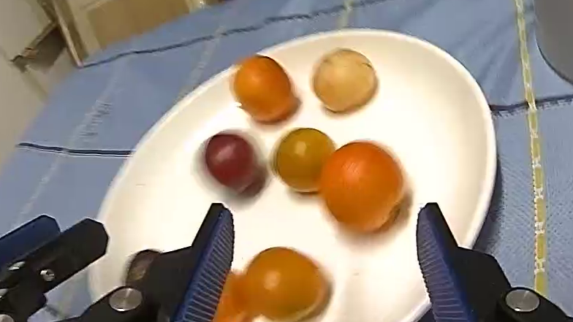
- Tap the plum on its side nearest the blurred orange near 362,185. Does it scoot left or right as the camera sees it?
- left
- In image terms, which way, right or left, should the gripper shift to go from the plum over to the blurred orange near 362,185?
- right
